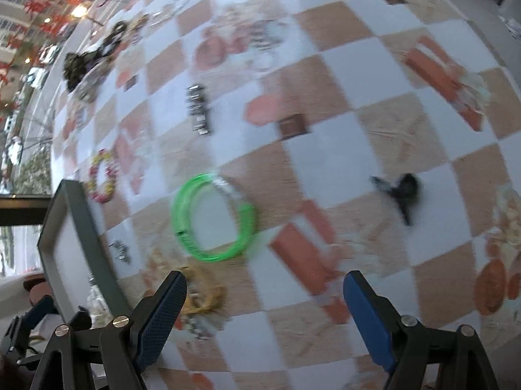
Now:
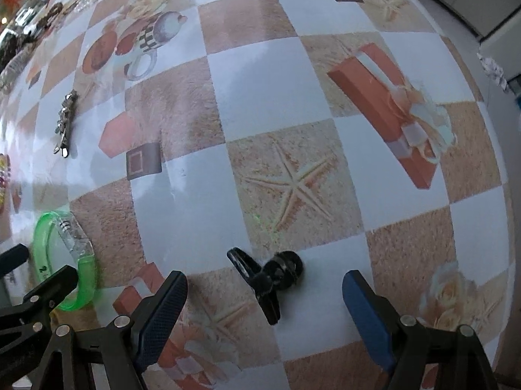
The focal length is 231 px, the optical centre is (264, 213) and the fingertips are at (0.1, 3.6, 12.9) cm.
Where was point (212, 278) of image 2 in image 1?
[358, 202]
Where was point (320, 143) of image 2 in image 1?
[410, 106]
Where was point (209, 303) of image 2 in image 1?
[358, 222]
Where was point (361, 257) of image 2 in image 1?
[450, 179]
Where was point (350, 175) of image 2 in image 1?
[433, 125]
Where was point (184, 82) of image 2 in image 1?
[309, 72]
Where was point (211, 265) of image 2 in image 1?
[357, 192]
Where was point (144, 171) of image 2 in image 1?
[296, 133]
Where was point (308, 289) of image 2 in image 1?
[423, 203]
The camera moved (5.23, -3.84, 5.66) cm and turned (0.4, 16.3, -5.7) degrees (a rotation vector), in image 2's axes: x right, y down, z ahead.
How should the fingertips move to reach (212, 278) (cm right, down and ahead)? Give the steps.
In image 1: (358, 202)
Lens distortion: too large to triangulate
Estimated depth ≈ 12.2 cm
Right of the camera ≈ -2.9 cm
Down from the camera ≈ 3.6 cm
Offset = (right, down, depth) − fingertips = (-2.9, 3.6, 12.2) − (0.1, 3.6, 12.9) = (-3.0, 0.0, -0.7) cm
Between the fingers? maybe
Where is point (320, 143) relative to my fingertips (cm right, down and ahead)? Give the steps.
In image 1: (410, 106)
Lens distortion: too large to triangulate
Estimated depth ≈ 12.0 cm
Right of the camera ≈ 3.1 cm
Down from the camera ≈ -3.9 cm
Offset = (right, down, depth) − fingertips = (3.1, -3.9, 12.0) − (0.1, 3.6, 12.9) = (3.0, -7.5, -0.9) cm
Between the fingers? no
